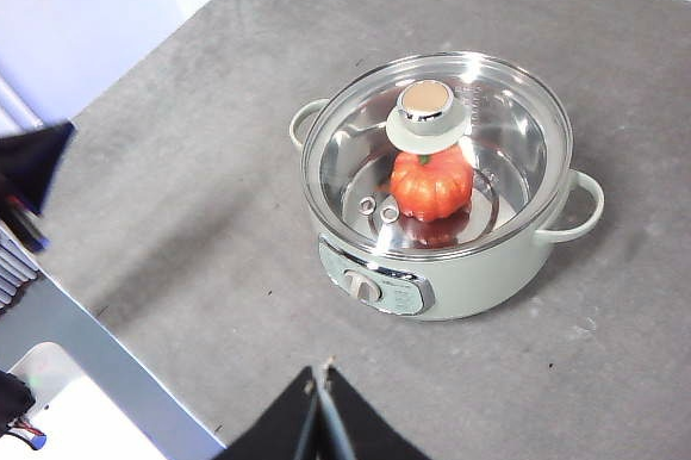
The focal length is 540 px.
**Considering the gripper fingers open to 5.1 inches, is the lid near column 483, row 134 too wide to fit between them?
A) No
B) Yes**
B)

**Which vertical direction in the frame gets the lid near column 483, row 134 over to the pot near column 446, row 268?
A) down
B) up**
A)

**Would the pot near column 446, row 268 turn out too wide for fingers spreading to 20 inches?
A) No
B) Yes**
A)

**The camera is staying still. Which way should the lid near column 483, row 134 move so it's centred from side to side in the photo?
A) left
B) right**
A)

